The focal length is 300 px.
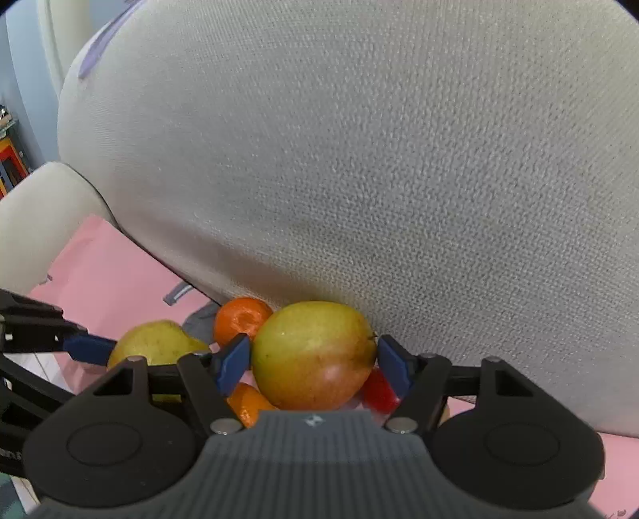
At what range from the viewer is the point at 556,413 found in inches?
1.86

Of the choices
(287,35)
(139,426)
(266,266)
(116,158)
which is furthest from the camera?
(116,158)

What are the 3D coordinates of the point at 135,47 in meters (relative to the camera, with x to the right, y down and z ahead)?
(-0.152, -0.182, 0.153)

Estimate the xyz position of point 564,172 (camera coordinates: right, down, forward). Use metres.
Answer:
(0.100, -0.040, 0.086)

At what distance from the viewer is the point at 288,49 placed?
115 millimetres

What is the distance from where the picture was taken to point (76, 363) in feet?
0.487

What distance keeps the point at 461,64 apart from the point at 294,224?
11.1 centimetres

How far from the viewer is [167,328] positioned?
126 millimetres

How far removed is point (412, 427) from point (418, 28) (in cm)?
14.2

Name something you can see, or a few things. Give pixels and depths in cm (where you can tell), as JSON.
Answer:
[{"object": "yellow-red apple", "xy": [314, 355], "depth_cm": 11.7}, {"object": "red fruit", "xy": [379, 391], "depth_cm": 15.0}, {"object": "cream armrest", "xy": [40, 223]}]

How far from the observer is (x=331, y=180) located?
0.434 ft

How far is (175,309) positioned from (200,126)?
134 mm

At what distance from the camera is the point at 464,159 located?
0.104 meters

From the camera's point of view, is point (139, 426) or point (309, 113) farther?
point (309, 113)

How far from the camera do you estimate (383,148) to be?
0.117m

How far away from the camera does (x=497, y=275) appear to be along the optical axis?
0.116 m

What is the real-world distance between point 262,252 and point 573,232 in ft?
0.528

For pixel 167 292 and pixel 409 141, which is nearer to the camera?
pixel 409 141
